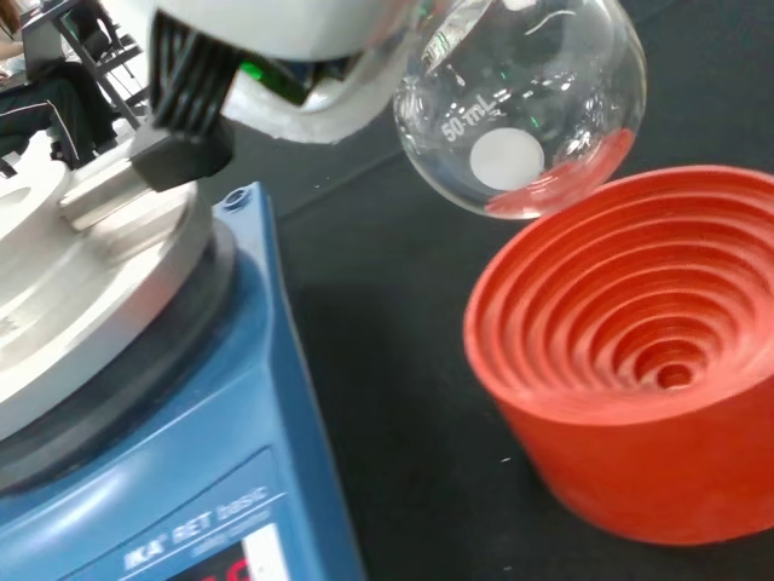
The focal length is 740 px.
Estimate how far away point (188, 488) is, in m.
0.201
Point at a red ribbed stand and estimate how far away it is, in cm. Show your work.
Pixel: (635, 351)
Opposite edges: (619, 180), (619, 534)
Size in the image = 534 − 180 = 354 px
Real size ≈ 10.1 cm
Distance = focal length × real size / size in the image = 740 × 10.1 / 354 = 21.1 cm
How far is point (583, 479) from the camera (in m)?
0.184
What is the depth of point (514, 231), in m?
0.323
